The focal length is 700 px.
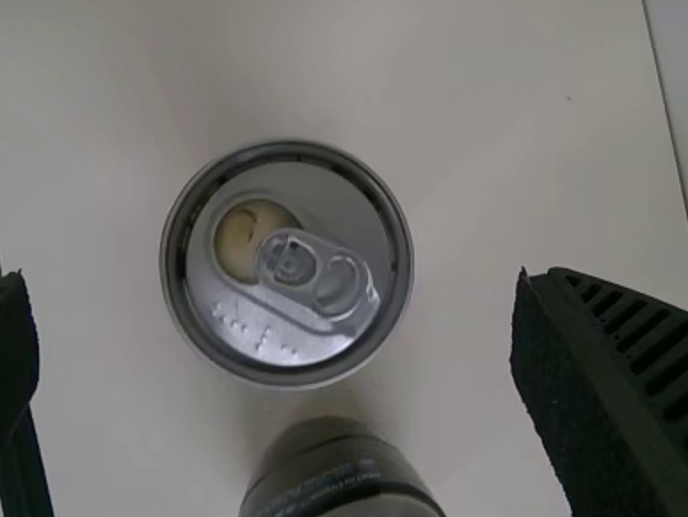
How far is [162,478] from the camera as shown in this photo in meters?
0.29

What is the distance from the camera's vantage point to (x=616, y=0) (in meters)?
0.31

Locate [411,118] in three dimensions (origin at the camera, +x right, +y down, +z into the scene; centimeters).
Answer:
(2.9, -6.1, 30.4)

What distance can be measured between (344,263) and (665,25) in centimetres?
23.7

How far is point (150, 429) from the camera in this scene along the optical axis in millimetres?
294

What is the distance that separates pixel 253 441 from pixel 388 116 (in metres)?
0.15

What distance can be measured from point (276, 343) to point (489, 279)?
175mm

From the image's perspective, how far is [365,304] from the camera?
0.15 metres

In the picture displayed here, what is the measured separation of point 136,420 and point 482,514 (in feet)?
0.51

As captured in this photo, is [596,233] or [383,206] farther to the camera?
[596,233]

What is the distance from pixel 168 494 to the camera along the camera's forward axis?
0.968 feet

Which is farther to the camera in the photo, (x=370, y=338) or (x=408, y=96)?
(x=408, y=96)

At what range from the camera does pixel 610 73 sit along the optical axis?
1.026 feet

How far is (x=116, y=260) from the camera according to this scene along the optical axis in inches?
11.48

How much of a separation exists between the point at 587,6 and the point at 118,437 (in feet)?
0.91

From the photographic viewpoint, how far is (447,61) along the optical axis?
30.5 centimetres

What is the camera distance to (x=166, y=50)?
293mm

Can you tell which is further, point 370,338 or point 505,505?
point 505,505

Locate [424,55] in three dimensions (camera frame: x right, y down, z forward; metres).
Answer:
(0.035, -0.088, 0.304)

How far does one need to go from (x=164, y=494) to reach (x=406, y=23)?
0.23m

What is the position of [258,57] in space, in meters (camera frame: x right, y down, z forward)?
(-0.037, -0.086, 0.297)
